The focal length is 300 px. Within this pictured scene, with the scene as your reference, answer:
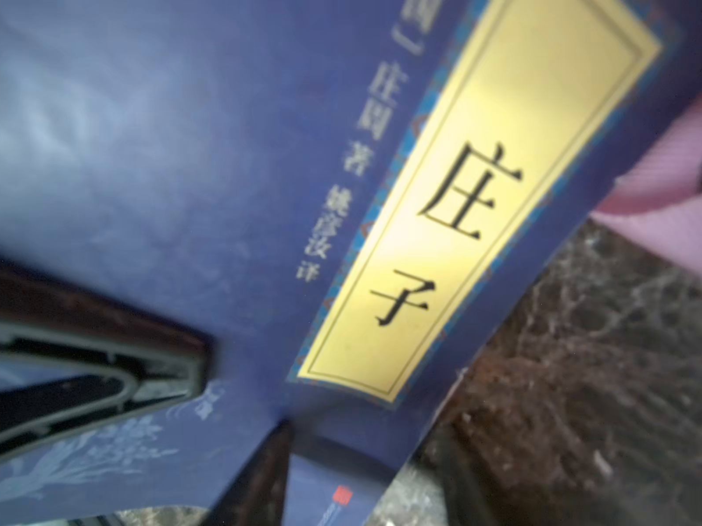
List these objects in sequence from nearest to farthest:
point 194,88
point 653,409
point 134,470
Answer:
point 194,88 → point 653,409 → point 134,470

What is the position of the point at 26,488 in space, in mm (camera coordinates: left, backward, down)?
(100, -93, 65)

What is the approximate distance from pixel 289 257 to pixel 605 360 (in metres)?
0.085

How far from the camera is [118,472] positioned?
0.312 ft

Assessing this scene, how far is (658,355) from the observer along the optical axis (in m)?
0.069

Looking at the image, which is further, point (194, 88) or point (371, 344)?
point (371, 344)

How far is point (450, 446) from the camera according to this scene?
0.075 meters

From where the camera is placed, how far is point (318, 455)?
0.096 meters

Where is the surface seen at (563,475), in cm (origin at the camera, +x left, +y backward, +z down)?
(-6.1, -7.9, 5.7)

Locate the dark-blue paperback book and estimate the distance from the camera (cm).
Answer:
(173,159), 5.4 cm

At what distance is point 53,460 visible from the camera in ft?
0.290

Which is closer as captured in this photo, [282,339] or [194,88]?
[194,88]

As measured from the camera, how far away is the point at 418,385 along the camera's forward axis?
0.283 feet

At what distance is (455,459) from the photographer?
0.234 ft

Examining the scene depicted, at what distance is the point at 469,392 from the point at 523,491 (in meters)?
0.030

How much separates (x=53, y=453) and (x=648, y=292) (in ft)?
0.544

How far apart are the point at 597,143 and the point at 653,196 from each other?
0.052ft

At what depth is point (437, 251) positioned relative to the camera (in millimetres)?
68
